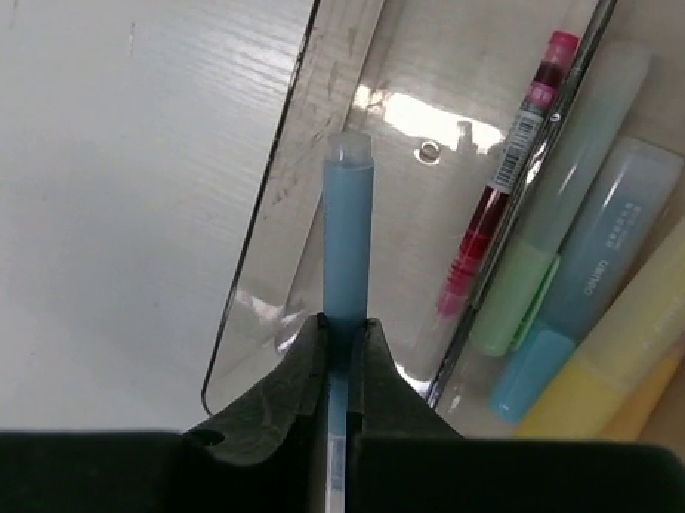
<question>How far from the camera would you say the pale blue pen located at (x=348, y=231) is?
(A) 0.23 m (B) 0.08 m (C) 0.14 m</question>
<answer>C</answer>
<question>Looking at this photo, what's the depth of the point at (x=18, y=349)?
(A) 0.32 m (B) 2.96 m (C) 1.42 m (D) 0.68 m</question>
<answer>A</answer>
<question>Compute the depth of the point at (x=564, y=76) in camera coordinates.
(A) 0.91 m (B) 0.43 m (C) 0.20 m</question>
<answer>C</answer>
